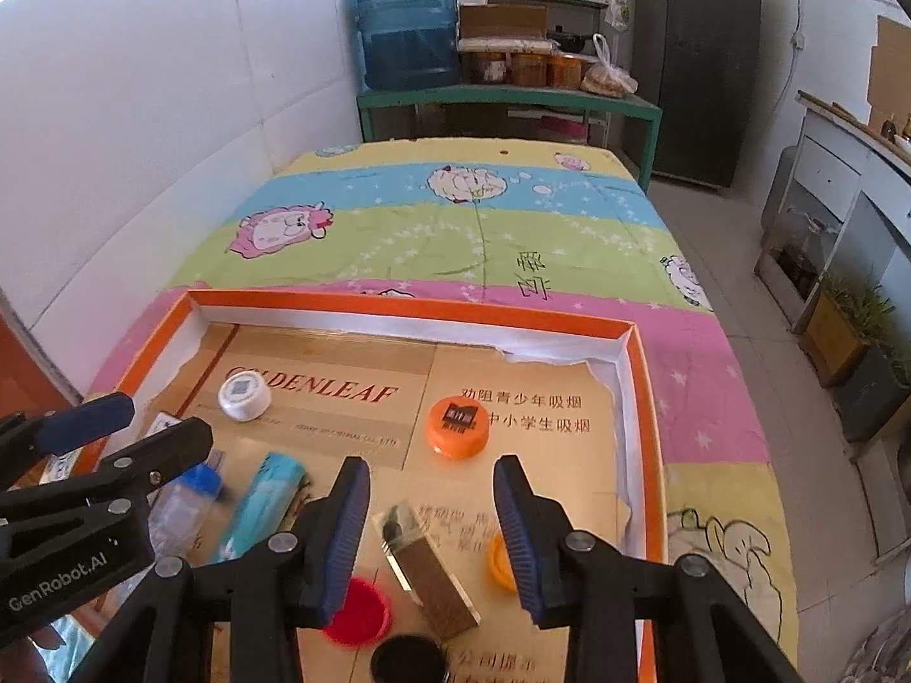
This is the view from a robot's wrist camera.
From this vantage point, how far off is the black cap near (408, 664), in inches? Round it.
Roughly 5 in from the viewpoint.
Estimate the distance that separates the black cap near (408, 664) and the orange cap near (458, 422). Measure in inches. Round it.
4 in or so.
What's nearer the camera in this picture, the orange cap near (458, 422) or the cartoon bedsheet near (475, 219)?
Going with the orange cap.
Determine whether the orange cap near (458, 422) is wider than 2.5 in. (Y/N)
N.
